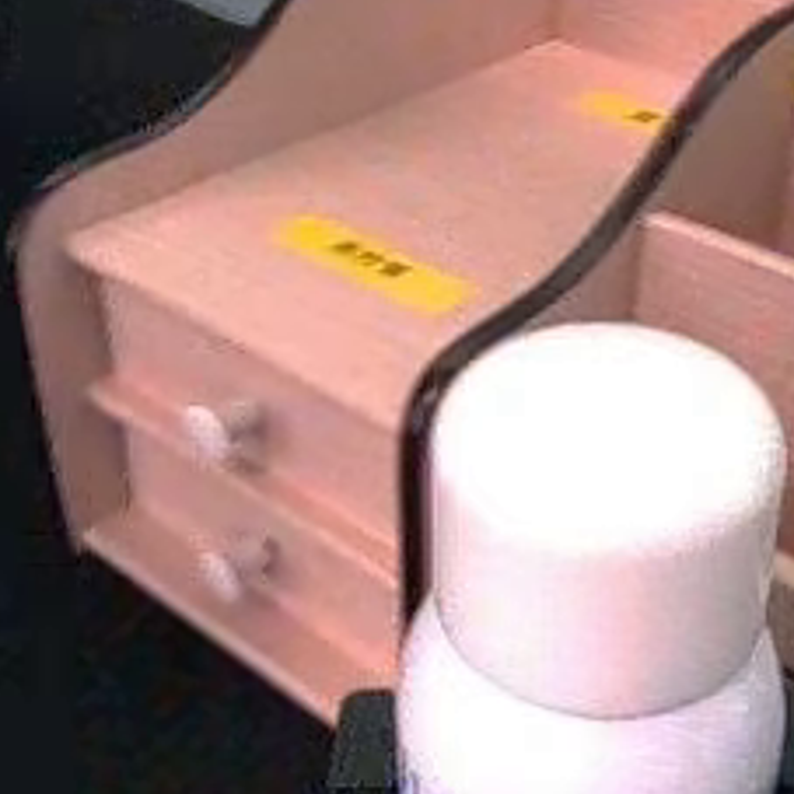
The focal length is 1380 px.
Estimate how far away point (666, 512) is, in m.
0.119
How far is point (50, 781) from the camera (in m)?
0.278
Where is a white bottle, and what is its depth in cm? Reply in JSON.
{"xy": [589, 673], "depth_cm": 12.5}
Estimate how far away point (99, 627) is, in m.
0.315
